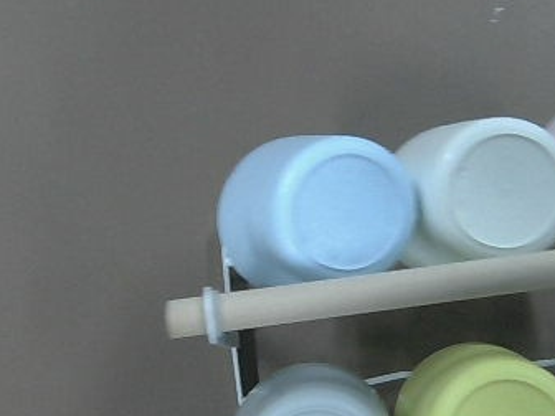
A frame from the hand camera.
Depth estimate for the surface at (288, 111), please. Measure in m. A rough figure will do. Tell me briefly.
Somewhere near 0.46 meters.
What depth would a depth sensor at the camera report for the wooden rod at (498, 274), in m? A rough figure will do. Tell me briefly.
0.26 meters.
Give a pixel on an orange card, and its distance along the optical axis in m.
I can't tell, because I don't see any orange card.
